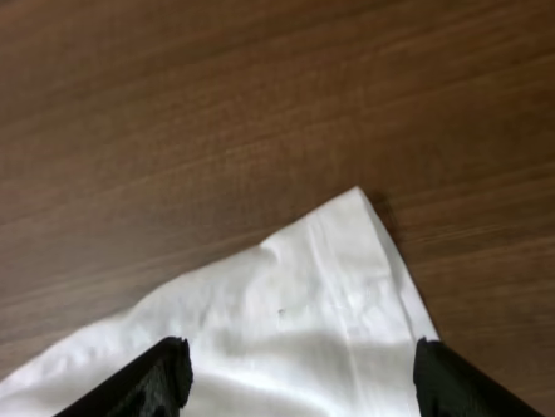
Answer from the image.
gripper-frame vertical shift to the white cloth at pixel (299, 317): Down 4 centimeters.
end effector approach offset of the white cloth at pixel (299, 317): 6 centimeters.
